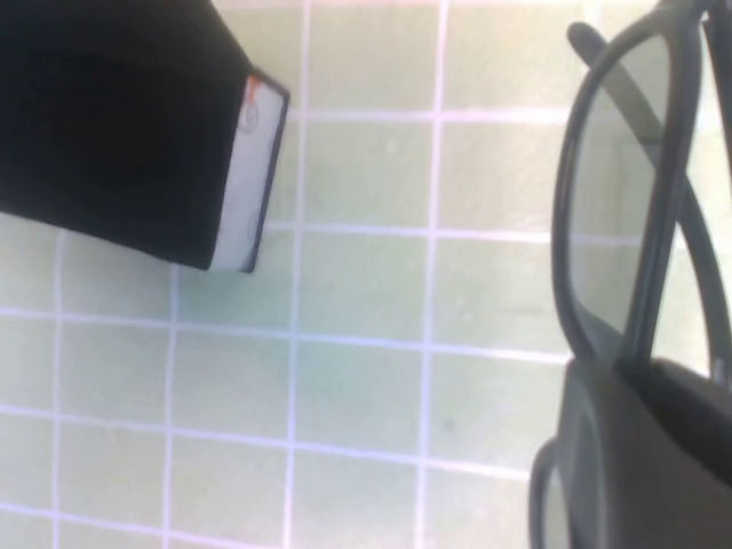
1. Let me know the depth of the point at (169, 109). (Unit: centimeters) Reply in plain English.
Seen from the camera, the point at (169, 109) lies at a depth of 21.6 centimeters.
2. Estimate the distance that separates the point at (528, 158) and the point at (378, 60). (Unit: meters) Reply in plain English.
The 3D distance between the point at (528, 158) and the point at (378, 60) comes to 0.062 meters.
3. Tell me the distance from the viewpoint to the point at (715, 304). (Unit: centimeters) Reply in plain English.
The point at (715, 304) appears at a camera distance of 21.5 centimeters.
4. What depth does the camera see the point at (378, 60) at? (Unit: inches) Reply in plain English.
The depth of the point at (378, 60) is 9.3 inches.
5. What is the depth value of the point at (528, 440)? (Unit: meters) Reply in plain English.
From the viewpoint of this photo, the point at (528, 440) is 0.227 meters away.
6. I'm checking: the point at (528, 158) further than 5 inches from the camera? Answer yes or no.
Yes
